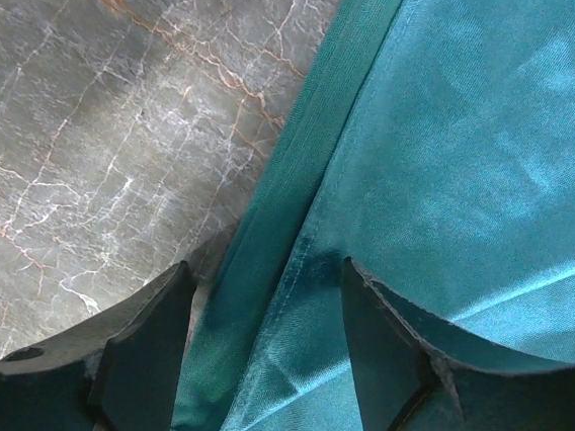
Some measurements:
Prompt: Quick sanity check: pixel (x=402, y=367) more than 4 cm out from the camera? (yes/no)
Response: yes

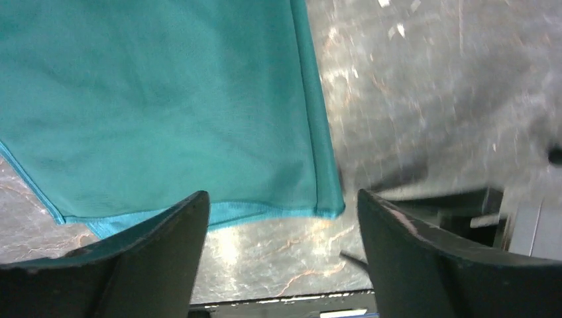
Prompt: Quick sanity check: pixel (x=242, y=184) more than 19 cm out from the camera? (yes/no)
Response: yes

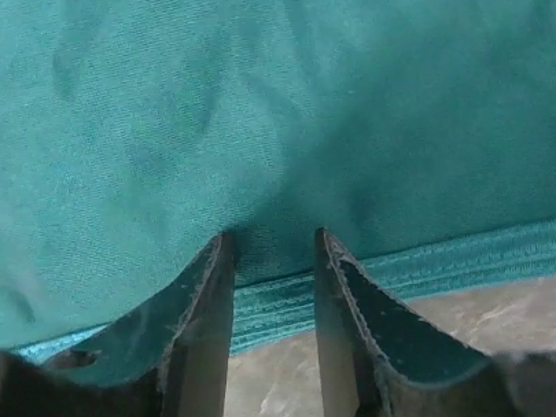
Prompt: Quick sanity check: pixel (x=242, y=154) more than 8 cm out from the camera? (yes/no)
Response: yes

